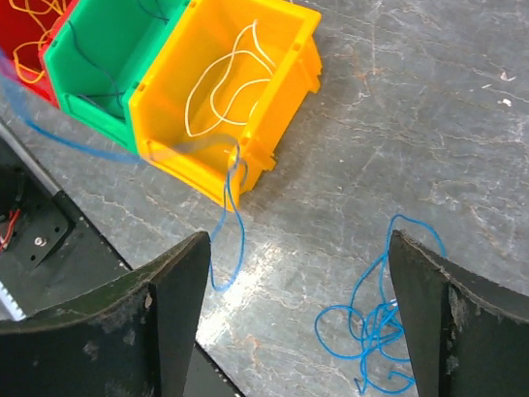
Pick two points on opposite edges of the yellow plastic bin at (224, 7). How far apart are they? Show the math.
Physical size ≈ 18.1 cm
Edge pixels: (175, 176), (281, 0)
Apparent size = √((281 − 175)² + (176 − 0)²) = 205 px
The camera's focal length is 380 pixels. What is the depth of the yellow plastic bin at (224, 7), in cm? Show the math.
Distance = focal length × physical size ÷ apparent size = 380 × 18.1 ÷ 205 = 33.6 cm
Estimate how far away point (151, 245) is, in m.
0.386
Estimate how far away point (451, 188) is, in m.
0.330
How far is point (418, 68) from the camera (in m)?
0.360
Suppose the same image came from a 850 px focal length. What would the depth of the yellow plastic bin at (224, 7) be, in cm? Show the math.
Distance = focal length × physical size ÷ apparent size = 850 × 18.1 ÷ 205 = 75.0 cm
